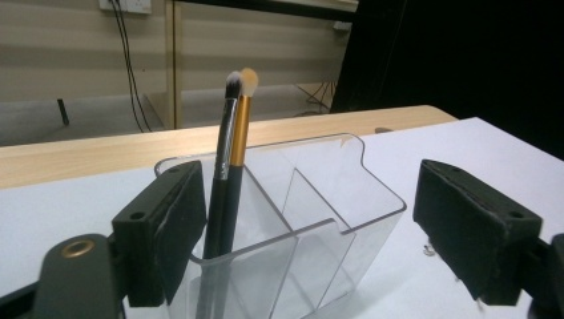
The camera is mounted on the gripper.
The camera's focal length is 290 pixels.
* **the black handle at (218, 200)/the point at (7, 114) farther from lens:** point at (7, 114)
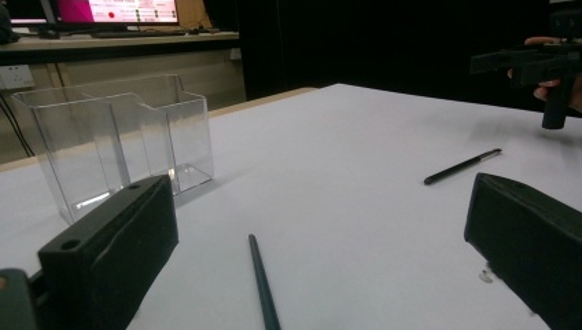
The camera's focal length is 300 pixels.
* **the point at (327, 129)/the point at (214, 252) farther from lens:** point at (327, 129)
